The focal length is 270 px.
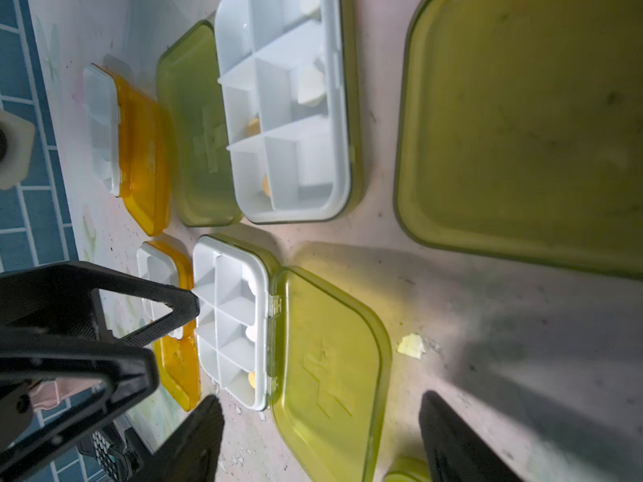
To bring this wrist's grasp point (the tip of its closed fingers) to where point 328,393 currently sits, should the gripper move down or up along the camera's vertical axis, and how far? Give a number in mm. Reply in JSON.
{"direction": "down", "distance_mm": 23}

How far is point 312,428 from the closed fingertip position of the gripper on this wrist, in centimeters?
7.6

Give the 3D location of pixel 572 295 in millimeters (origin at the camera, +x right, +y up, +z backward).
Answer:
(71, -14, -79)

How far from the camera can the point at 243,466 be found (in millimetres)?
212

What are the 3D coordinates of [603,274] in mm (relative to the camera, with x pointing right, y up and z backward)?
(75, -8, -74)

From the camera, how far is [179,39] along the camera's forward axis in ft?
0.565

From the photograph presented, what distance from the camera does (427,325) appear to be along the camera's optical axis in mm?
105

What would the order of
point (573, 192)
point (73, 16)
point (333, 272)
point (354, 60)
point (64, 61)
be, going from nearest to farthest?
point (573, 192), point (354, 60), point (333, 272), point (73, 16), point (64, 61)

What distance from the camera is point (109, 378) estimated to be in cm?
9.2

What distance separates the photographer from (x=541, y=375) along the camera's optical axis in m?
0.086

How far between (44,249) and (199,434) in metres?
0.596

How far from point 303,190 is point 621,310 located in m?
0.108

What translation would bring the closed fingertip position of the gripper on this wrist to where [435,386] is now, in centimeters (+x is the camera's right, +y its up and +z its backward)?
(4.7, 0.0, -1.3)

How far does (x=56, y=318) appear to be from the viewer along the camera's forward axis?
0.467 ft

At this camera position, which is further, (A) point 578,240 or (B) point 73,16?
(B) point 73,16

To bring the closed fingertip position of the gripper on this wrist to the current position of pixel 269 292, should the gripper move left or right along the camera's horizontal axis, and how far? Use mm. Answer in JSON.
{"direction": "left", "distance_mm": 26}

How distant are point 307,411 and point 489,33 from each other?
17.4 centimetres

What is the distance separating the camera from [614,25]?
0.217 ft

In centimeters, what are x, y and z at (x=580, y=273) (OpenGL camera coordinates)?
(7.1, -0.8, -7.7)

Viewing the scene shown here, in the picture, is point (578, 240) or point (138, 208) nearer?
point (578, 240)

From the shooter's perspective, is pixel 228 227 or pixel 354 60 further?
pixel 228 227

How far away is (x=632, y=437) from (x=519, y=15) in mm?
111

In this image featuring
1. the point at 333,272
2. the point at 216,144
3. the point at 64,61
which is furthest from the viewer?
the point at 64,61

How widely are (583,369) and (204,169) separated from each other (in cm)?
19.7

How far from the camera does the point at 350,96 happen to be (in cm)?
10.2

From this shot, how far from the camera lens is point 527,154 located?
79 millimetres

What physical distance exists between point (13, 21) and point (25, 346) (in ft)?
1.933
